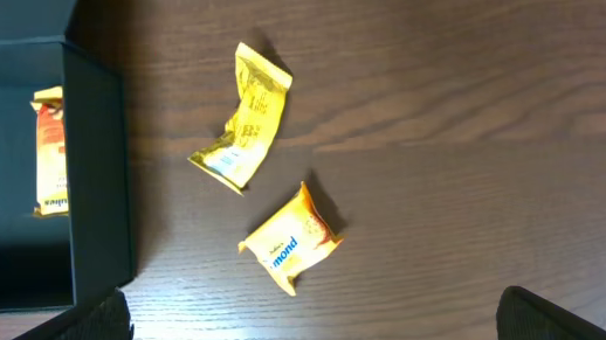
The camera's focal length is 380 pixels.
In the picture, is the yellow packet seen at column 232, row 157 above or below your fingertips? Above.
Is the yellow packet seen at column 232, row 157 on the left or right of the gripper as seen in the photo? Left.
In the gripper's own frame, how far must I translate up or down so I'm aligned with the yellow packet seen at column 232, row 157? 3.6 cm down.
